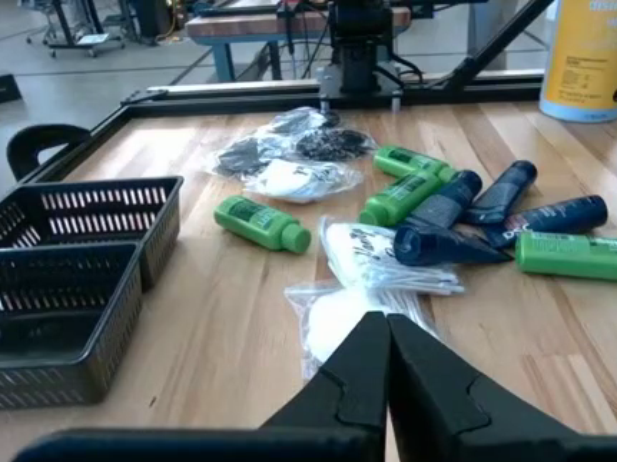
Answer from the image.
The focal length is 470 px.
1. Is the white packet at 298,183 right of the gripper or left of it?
left
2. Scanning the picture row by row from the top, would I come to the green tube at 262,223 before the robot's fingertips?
yes
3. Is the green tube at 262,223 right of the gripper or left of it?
left
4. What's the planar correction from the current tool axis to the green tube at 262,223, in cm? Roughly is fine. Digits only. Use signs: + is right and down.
(-8, 5)
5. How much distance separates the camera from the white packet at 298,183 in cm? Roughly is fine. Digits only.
48
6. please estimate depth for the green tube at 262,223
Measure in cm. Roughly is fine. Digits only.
41
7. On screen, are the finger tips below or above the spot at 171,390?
above
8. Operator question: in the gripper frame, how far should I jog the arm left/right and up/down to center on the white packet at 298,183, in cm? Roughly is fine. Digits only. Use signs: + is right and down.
(-6, 3)
